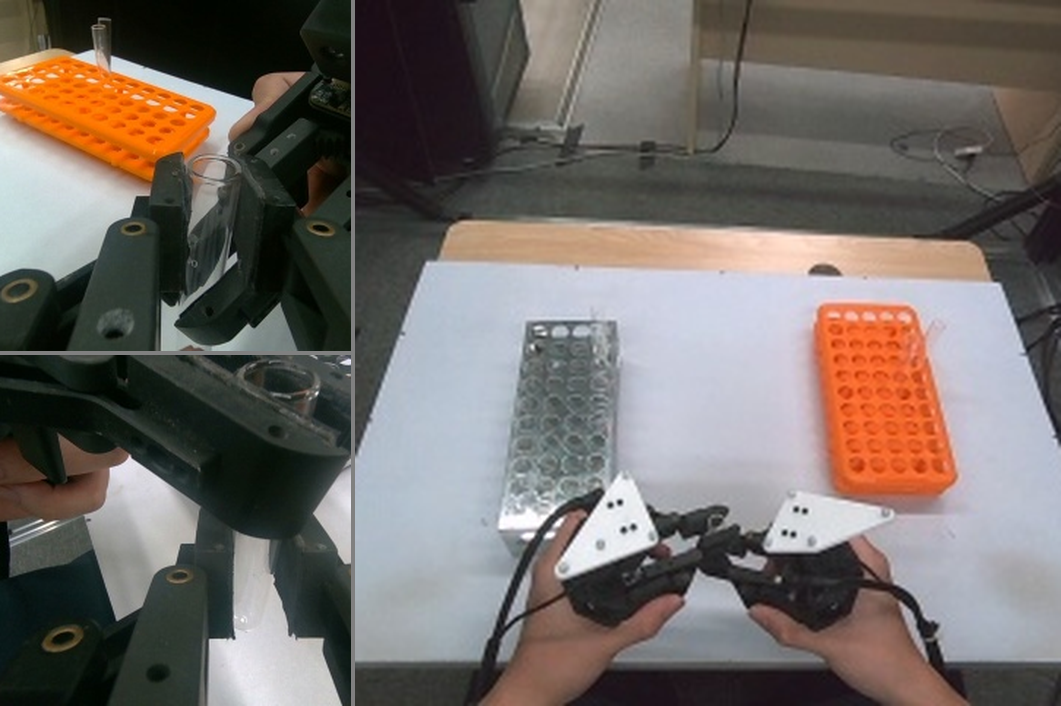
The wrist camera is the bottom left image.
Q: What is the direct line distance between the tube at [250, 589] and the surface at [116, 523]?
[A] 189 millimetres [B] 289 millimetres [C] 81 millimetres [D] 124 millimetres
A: [A] 189 millimetres
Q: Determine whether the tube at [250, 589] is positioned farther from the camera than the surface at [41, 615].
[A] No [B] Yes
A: [A] No
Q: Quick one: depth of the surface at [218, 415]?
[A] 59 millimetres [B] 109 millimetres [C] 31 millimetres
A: [A] 59 millimetres
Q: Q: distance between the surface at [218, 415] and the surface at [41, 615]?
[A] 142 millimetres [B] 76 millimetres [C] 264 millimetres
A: [C] 264 millimetres
